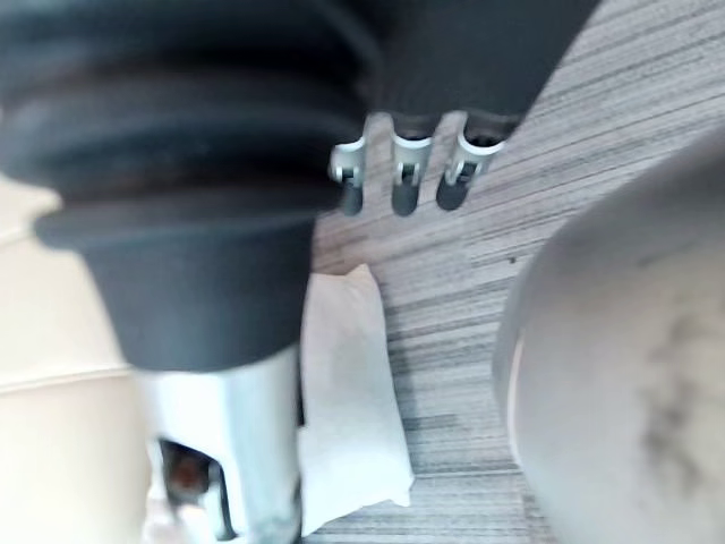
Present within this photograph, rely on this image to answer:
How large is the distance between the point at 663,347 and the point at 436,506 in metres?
0.531

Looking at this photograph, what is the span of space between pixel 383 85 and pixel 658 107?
24.33 inches

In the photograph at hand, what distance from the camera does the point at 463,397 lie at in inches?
19.38

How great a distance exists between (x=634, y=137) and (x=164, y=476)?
0.644 m

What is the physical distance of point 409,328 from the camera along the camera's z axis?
546mm

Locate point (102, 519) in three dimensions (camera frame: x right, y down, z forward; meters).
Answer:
(-0.236, 0.221, 0.318)

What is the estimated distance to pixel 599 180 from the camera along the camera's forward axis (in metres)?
0.484

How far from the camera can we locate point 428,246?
0.563m

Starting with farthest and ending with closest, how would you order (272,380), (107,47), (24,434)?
(24,434) → (272,380) → (107,47)

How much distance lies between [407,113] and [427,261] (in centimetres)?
48.1

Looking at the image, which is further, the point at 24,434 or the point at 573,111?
the point at 573,111

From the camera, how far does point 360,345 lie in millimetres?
531

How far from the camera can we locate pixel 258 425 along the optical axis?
71mm

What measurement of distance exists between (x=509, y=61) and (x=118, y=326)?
98 mm

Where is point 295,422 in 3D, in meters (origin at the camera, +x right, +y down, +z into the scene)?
(-0.016, 0.037, 0.092)

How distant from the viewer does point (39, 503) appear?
0.303m

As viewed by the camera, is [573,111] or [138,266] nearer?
[138,266]

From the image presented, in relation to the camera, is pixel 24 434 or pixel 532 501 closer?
pixel 24 434

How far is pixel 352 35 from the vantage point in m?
0.054

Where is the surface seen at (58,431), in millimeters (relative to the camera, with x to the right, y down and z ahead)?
(-284, 141, 326)

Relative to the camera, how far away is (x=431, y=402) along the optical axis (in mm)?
507

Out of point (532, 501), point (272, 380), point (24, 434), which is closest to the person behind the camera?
point (272, 380)

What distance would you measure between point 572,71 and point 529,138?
12.3 centimetres
